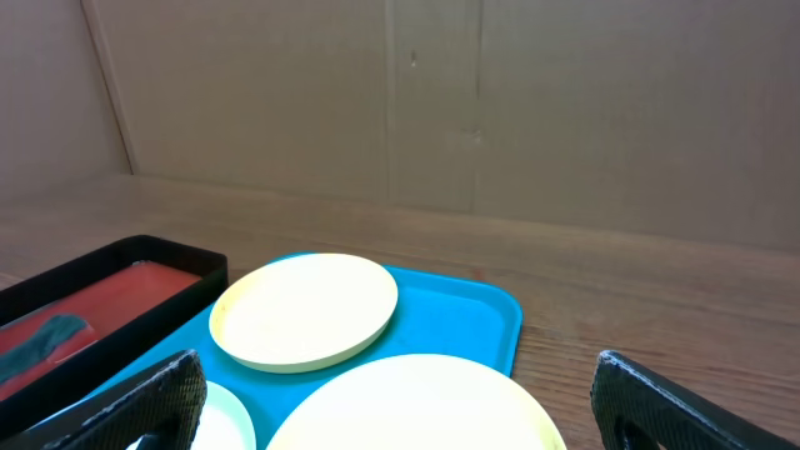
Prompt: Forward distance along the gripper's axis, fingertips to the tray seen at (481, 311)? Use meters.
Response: 0.258 m

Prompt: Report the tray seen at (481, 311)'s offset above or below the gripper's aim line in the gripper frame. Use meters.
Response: 0.175 m down

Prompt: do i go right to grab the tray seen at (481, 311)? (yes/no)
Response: yes

